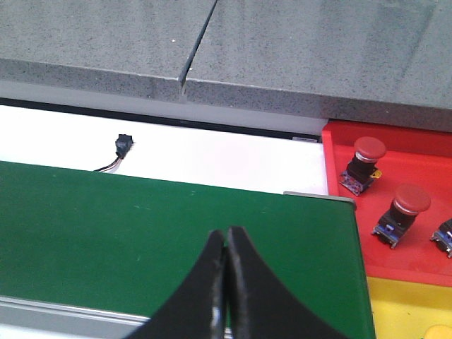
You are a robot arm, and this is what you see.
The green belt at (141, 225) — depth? The depth is 13.8 inches.
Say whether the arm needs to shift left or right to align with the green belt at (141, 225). I'd say left.
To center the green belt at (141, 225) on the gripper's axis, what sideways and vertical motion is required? It's 3.4 inches to the left and 4.4 inches down in the gripper's frame.
